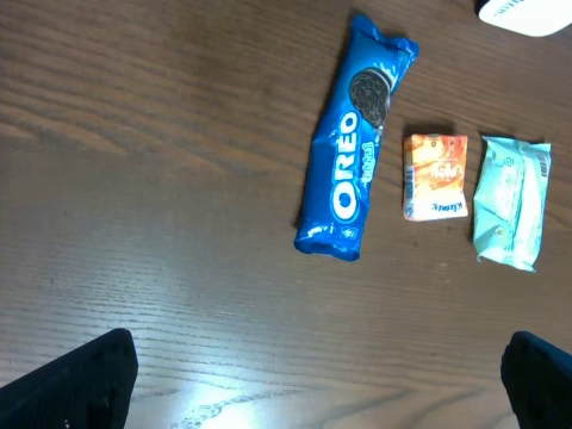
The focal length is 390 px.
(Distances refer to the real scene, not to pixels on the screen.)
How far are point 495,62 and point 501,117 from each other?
53 mm

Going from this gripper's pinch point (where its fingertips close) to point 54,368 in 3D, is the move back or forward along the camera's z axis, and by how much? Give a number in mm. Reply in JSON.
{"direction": "back", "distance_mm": 21}

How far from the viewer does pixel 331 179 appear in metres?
0.31

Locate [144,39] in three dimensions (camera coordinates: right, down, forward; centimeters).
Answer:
(-10.5, -13.0, 29.7)

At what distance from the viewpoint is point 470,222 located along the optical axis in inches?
14.45

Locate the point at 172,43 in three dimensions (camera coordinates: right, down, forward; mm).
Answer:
(-86, -130, 301)

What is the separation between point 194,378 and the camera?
327mm

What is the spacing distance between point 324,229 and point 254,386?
15.2 cm

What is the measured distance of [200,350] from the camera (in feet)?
1.07

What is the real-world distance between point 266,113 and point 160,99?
0.267 ft

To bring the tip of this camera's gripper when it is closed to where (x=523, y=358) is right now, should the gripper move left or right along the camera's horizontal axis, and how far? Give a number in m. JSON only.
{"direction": "right", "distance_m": 0.046}

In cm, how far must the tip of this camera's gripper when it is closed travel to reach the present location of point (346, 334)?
27.1

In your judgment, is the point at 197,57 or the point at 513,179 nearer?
the point at 197,57

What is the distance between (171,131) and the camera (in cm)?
30.6

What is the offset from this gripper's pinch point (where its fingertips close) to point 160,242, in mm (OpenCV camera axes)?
(-105, -12, 217)

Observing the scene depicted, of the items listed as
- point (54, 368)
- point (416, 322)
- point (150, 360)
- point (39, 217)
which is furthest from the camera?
point (416, 322)

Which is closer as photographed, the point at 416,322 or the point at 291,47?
the point at 291,47

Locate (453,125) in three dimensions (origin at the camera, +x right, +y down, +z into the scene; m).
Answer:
(0.159, -0.084, 0.354)

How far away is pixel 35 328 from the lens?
300 millimetres

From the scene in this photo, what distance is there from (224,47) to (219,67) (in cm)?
1.6

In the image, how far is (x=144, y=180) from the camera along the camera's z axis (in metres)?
0.31

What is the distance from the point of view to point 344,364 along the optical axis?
353 millimetres

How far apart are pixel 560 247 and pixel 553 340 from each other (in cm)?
10.5

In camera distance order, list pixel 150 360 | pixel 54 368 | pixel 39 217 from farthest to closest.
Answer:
pixel 150 360 → pixel 39 217 → pixel 54 368

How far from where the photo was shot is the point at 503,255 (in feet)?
1.14
